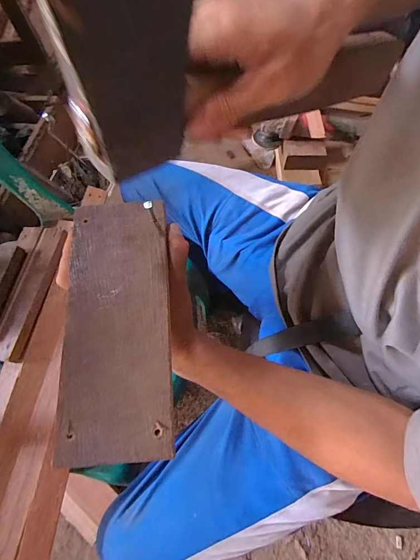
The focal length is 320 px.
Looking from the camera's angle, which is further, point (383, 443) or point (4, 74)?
point (4, 74)

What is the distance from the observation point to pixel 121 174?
0.193 m

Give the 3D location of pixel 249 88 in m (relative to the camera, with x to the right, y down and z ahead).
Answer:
(0.024, -0.116, 0.196)

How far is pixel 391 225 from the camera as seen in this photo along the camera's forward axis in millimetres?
256

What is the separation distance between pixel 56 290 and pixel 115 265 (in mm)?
276

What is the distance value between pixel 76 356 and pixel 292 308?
242 millimetres

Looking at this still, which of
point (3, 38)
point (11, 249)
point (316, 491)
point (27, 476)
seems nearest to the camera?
point (316, 491)

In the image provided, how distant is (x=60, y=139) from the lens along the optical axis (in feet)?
2.905

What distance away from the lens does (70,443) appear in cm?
22.1

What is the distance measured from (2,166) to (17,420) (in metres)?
0.358

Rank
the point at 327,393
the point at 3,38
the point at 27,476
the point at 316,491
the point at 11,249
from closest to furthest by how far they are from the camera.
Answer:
the point at 327,393
the point at 316,491
the point at 27,476
the point at 11,249
the point at 3,38

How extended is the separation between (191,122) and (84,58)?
75mm

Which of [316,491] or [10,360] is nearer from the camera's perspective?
[316,491]

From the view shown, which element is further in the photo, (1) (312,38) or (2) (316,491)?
(2) (316,491)

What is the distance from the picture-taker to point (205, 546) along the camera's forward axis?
0.371 m

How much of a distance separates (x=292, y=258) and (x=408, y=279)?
0.162 metres

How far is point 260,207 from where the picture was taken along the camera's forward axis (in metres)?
0.482

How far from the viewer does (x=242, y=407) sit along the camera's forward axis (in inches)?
11.16

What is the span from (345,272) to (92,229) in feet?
0.772

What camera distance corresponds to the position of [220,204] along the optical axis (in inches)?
19.76

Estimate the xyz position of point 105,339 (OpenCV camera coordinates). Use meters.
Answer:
(-0.080, 0.046, 0.250)

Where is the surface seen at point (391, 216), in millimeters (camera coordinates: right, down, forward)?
(143, -50, 255)

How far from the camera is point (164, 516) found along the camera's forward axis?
386 mm
